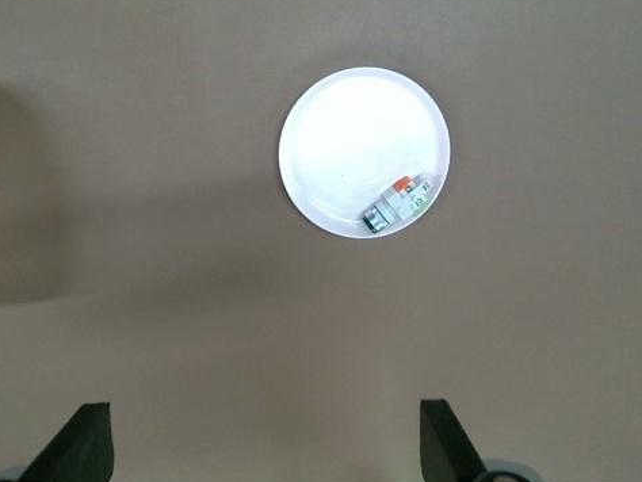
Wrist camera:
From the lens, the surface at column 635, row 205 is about 0.601 m away.
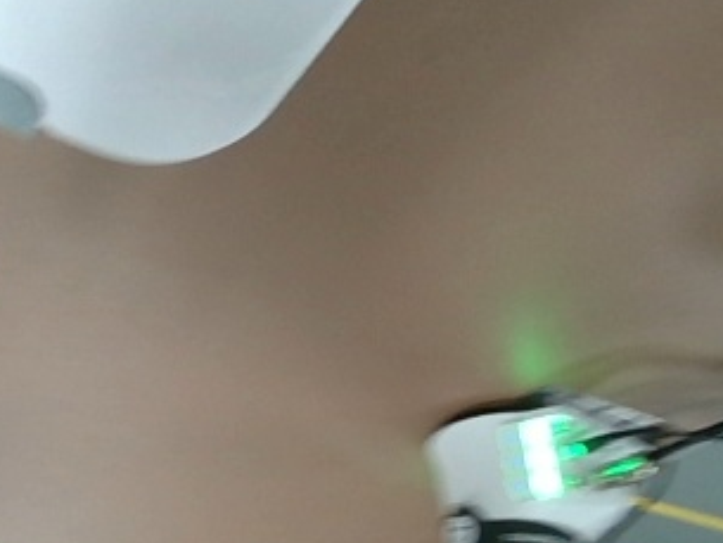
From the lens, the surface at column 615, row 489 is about 0.919 m away.
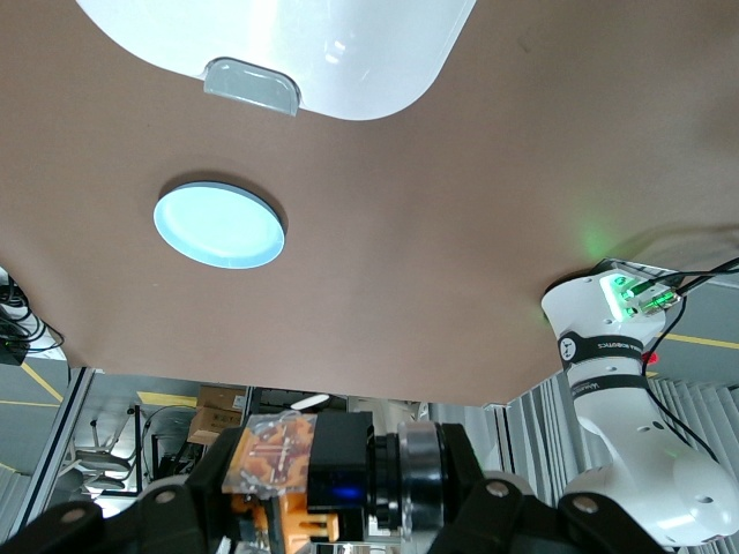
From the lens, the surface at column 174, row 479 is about 0.124 m away.
